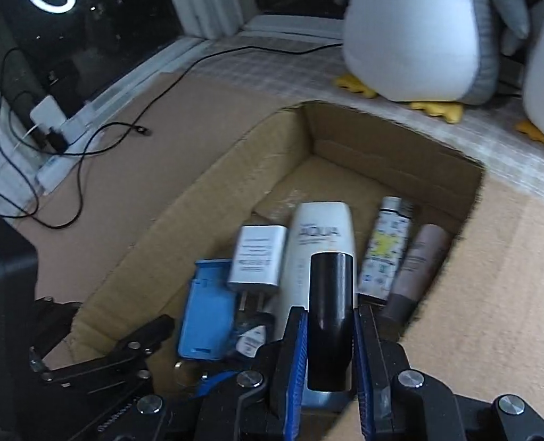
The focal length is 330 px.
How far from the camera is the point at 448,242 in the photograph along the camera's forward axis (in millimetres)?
194

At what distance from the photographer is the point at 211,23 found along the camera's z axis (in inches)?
21.84

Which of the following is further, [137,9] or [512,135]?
[137,9]

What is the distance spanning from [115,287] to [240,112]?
0.256 metres

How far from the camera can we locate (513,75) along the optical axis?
290mm

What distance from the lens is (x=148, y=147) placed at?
401 millimetres

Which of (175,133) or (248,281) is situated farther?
(175,133)

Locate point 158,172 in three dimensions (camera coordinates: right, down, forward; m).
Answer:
(-0.132, -0.055, 0.361)

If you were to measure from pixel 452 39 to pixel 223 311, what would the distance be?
29.9cm

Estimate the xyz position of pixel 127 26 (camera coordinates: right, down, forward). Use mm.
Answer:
(-284, -355, 493)

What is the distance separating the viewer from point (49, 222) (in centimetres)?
38.2

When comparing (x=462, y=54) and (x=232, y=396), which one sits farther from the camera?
(x=462, y=54)

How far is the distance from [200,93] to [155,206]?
205 millimetres

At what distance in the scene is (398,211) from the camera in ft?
0.726

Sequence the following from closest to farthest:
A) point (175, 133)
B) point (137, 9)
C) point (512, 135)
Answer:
point (512, 135)
point (175, 133)
point (137, 9)

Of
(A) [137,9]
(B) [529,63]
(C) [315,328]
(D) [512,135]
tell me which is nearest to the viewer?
(C) [315,328]

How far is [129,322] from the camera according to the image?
22.6cm

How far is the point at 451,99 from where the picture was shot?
0.929 ft

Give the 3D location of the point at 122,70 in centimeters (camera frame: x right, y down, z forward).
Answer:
(-29.5, -28.0, 53.4)

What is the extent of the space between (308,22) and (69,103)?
0.409 metres

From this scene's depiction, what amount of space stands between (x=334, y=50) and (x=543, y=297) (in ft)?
1.384

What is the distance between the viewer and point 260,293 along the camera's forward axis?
0.219 metres

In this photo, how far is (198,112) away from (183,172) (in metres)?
0.112
